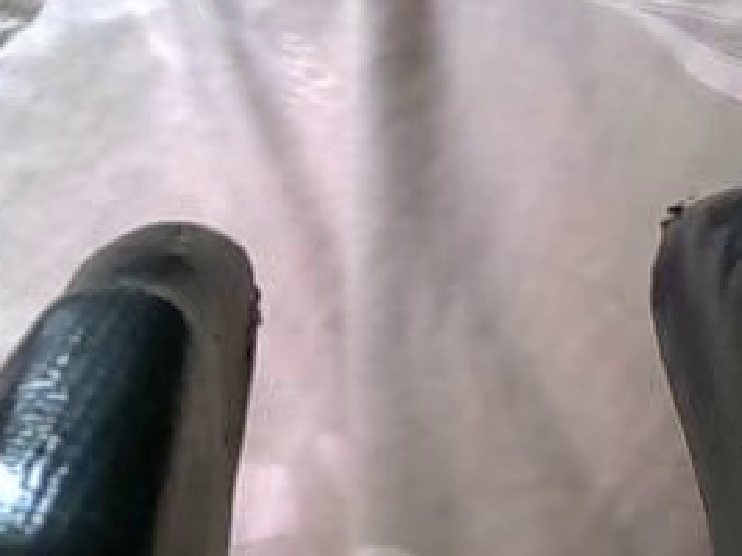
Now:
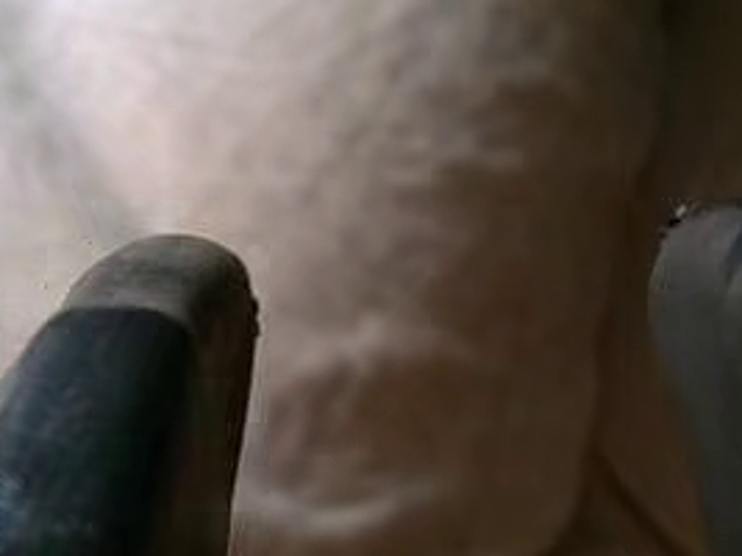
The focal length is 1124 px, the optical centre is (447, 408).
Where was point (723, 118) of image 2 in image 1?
out of view
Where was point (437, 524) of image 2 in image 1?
out of view
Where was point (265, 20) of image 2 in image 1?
hidden
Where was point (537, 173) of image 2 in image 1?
out of view
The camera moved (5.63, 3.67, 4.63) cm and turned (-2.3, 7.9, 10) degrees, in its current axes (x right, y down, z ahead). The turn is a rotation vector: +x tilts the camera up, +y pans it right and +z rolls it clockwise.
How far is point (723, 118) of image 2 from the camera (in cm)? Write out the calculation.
Match in image 1: out of view, so can't triangulate
Estimated depth ~ 40.8 cm
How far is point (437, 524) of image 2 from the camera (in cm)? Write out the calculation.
Match in image 1: out of view, so can't triangulate
Estimated depth ~ 21.0 cm
